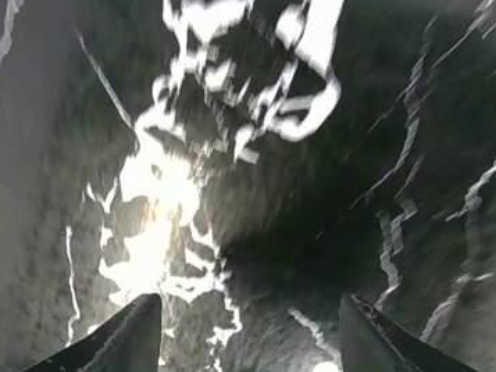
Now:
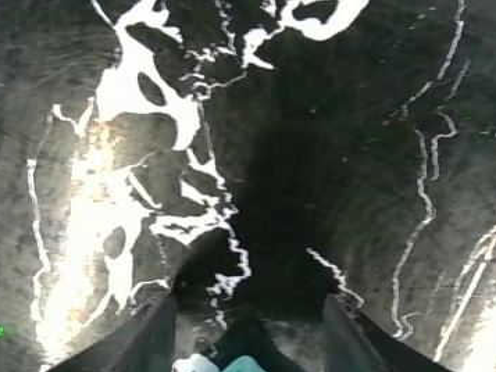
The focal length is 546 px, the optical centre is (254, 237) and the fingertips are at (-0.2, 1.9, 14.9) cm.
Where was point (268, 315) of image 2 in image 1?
[257, 366]
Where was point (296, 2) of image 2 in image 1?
[274, 111]
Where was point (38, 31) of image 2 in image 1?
[77, 131]
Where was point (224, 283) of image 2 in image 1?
[220, 336]
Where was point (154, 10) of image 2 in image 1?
[164, 114]
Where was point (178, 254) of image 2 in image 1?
[182, 310]
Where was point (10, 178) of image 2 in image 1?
[52, 242]
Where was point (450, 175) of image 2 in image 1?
[408, 251]
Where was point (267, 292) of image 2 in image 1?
[256, 345]
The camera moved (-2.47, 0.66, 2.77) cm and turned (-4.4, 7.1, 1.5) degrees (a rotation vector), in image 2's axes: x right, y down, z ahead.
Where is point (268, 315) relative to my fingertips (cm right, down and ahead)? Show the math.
In image 1: (257, 366)
Lens distortion: small
Corrected for the turn = (257, 366) rotated by (4.4, -7.1, -1.5) degrees = (192, 324)
Shift in x = 192 − 268 = -76 px
Pixels from centre = 192 − 254 = -62 px
Depth = (focal length × move right − pixels from centre × move ahead) ÷ shift = (546 × (-2.47) − (-62) × 2.77) ÷ (-76) = (-1348.62 − (-171.74)) ÷ (-76) = -1176.88 ÷ (-76) = 15.5 cm
Right of the camera = (x − centre x) × depth ÷ focal length = (268 − 254) × 15.5 ÷ 546 = 0.4 cm
Down from the camera = (y − centre y) × depth ÷ focal length = (315 − 237) × 15.5 ÷ 546 = 2.2 cm
Offset = (right, down, depth) − fingertips = (0.4, 2.2, 15.5) − (-0.2, 1.9, 14.9) = (0.6, 0.3, 0.6) cm
Between the fingers? yes
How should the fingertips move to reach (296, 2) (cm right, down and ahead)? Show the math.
In image 1: (274, 111)
Lens distortion: small
Corrected for the turn = (274, 111) rotated by (4.4, -7.1, -1.5) degrees = (202, 66)
Shift in x = 202 − 296 = -94 px
Pixels from centre = 202 − 254 = -52 px
Depth = (focal length × move right − pixels from centre × move ahead) ÷ shift = (546 × (-2.47) − (-52) × 2.77) ÷ (-94) = (-1348.62 − (-144.04)) ÷ (-94) = -1204.58 ÷ (-94) = 12.8 cm
Right of the camera = (x − centre x) × depth ÷ focal length = (296 − 254) × 12.8 ÷ 546 = 1.0 cm
Down from the camera = (y − centre y) × depth ÷ focal length = (2 − 237) × 12.8 ÷ 546 = -5.5 cm
Offset = (right, down, depth) − fingertips = (1.0, -5.5, 12.8) − (-0.2, 1.9, 14.9) = (1.2, -7.4, -2.1) cm
Between the fingers? no
